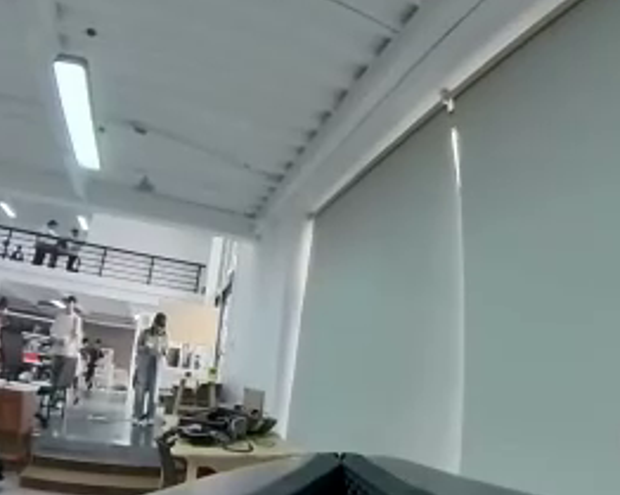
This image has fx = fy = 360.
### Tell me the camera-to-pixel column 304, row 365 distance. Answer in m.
2.56 metres

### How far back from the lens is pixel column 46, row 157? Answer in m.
2.97 metres

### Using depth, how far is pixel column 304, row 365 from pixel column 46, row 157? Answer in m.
3.01 metres

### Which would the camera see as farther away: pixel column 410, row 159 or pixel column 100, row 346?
pixel column 100, row 346

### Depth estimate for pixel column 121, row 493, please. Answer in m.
2.31 metres

